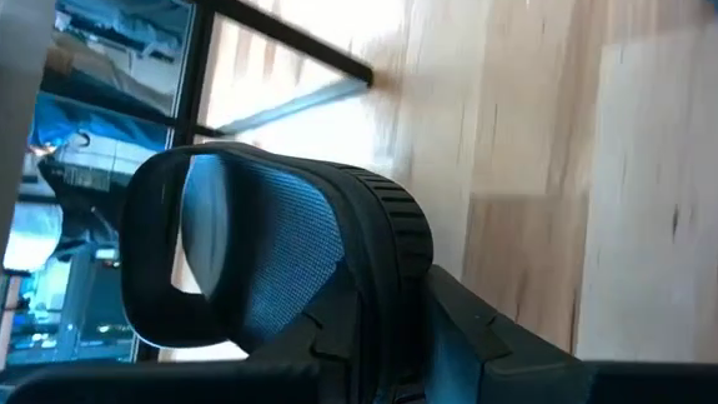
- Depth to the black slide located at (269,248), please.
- 6.2 in.
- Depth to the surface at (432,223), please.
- 6.7 in.
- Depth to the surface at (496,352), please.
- 2.4 in.
